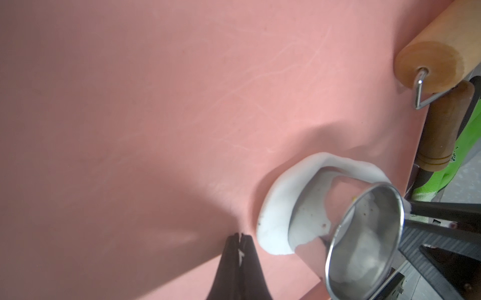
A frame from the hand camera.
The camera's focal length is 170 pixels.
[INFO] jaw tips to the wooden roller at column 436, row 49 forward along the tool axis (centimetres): 6.1
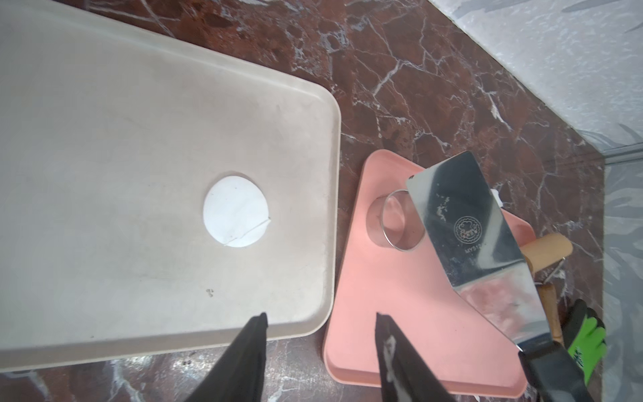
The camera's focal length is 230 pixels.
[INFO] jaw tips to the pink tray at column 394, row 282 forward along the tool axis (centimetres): 15.8
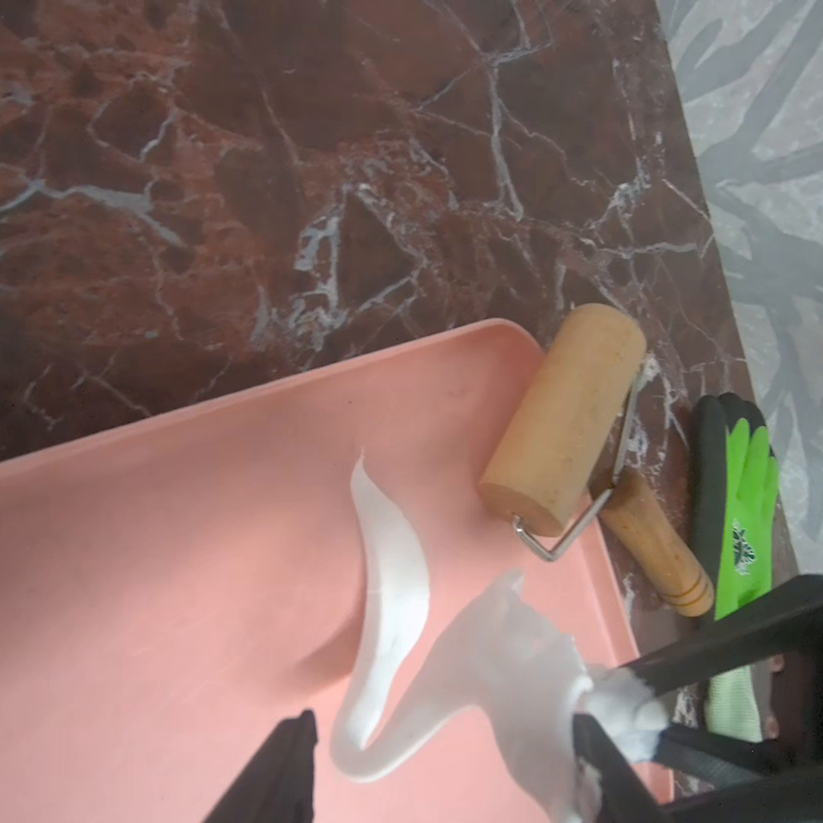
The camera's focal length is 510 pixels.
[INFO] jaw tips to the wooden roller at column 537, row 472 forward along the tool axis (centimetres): 11.3
